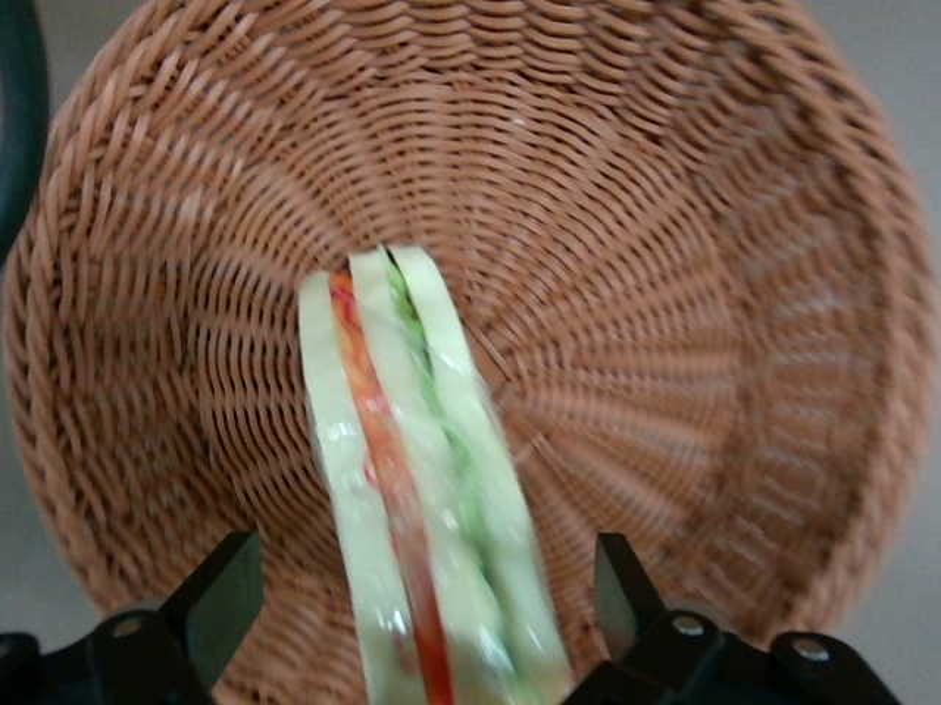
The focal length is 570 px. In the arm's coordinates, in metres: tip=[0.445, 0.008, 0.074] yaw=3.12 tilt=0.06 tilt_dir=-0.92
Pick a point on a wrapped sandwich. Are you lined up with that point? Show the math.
Wrapped sandwich: at (428, 514)
Where the gripper would land: (432, 542)
Offset right in the image ~ 0.001 m
Offset up in the image ~ 0.016 m
Image right, in the arm's axes = (cos(yaw), sin(yaw)) = (cos(3.12), sin(3.12)) = (-1.000, 0.022)
Image up, in the arm's axes = (-sin(yaw), cos(yaw)) = (-0.022, -1.000)
Move = offset right * image right + offset up * image up = 0.001 * (-1.000, 0.022) + 0.016 * (-0.022, -1.000) = (-0.001, -0.016) m
New position = tip + move = (0.445, 0.008) + (-0.001, -0.016) = (0.444, -0.008) m
Length of the move = sqrt((-0.001)**2 + (-0.016)**2) = 0.016 m
Lined up (within 0.02 m)? 0.016 < 0.02, so yes
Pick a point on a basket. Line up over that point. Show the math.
Basket: at (705, 295)
Where the gripper would land: (432, 542)
Offset right in the image ~ 0.098 m
Offset up in the image ~ 0.069 m
Image right, in the arm's axes = (cos(yaw), sin(yaw)) = (cos(3.12), sin(3.12)) = (-1.000, 0.022)
Image up, in the arm's axes = (-sin(yaw), cos(yaw)) = (-0.022, -1.000)
Move = offset right * image right + offset up * image up = 0.098 * (-1.000, 0.022) + 0.069 * (-0.022, -1.000) = (-0.100, -0.067) m
New position = tip + move = (0.445, 0.008) + (-0.100, -0.067) = (0.345, -0.059) m
Length of the move = sqrt((-0.100)**2 + (-0.067)**2) = 0.120 m
Lined up to begin with (within 0.02 m)? 0.120 >= 0.02, so no
